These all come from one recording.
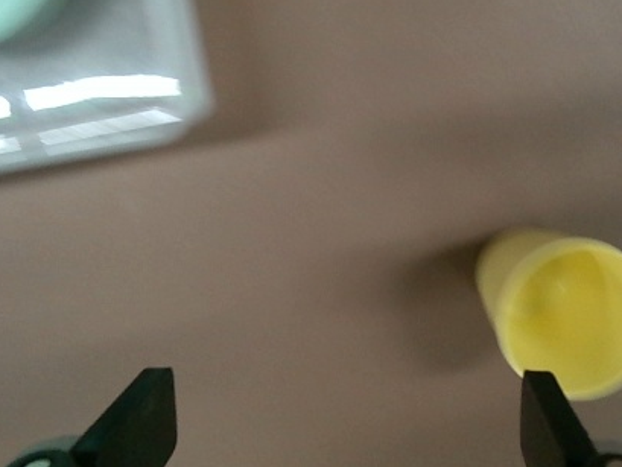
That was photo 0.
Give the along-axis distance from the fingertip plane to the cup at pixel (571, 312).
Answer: 16cm
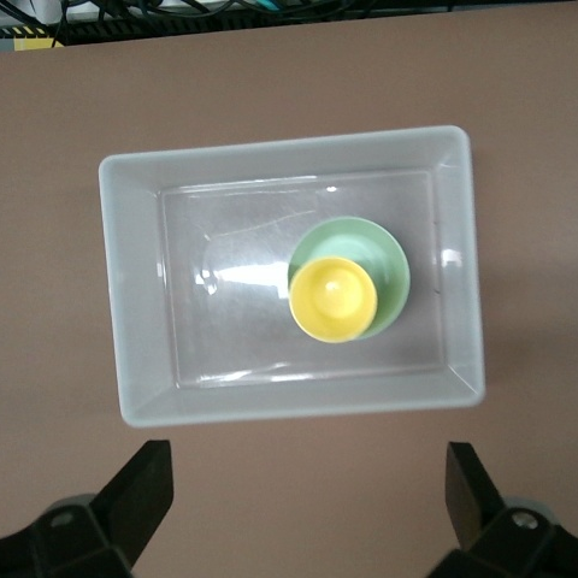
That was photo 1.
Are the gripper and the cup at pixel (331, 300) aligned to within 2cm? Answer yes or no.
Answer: no
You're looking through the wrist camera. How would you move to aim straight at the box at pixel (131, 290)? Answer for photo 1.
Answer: left 19cm / up 4cm
